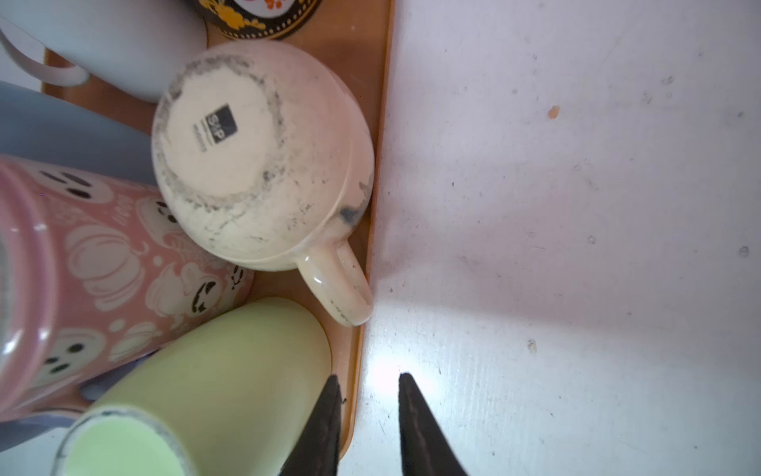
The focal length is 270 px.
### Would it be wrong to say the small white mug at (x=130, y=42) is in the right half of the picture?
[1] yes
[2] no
[1] yes

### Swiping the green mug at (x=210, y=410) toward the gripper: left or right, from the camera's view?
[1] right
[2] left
[1] right

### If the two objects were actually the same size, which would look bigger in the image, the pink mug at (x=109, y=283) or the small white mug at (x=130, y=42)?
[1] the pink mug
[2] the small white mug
[1] the pink mug

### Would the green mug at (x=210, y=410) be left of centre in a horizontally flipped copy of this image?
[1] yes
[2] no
[2] no

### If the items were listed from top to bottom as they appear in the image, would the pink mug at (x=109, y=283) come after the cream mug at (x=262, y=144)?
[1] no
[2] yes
[2] yes

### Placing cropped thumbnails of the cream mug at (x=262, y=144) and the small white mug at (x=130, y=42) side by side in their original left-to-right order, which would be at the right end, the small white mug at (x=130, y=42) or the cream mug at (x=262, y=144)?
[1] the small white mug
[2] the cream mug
[2] the cream mug

